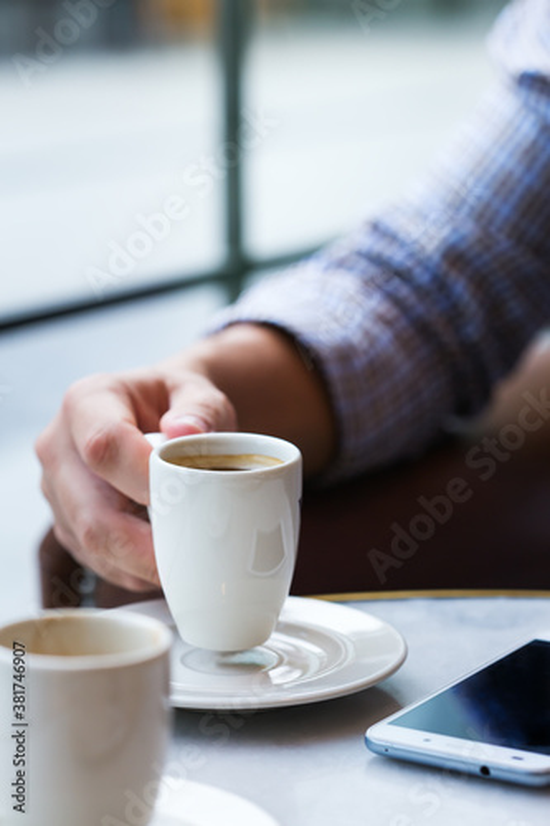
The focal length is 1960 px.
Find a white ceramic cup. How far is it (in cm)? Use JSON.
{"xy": [225, 536], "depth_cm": 78.0}
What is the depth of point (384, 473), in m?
1.150
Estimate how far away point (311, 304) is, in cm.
111.4
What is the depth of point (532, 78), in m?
1.211
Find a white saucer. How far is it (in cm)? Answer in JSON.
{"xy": [286, 659], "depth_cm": 81.4}
